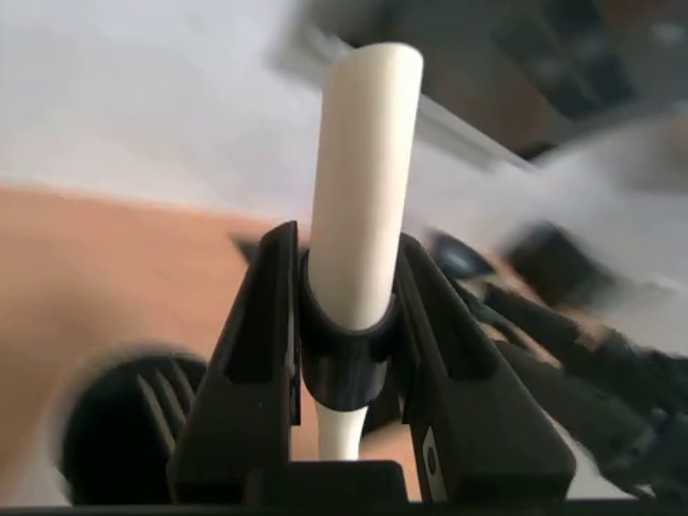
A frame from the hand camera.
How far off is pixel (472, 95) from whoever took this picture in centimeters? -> Roughly 84.0 centimetres from the viewpoint.
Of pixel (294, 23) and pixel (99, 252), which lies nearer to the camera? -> That's pixel (99, 252).
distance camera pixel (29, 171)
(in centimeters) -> The depth is 63.2 centimetres.
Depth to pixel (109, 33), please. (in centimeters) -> It's roughly 56.0 centimetres from the lens.
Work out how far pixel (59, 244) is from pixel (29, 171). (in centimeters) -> ~15.3 centimetres
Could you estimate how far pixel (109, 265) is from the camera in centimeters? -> Its depth is about 59.7 centimetres.
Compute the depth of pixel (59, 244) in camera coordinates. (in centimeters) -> It's roughly 56.7 centimetres from the lens.
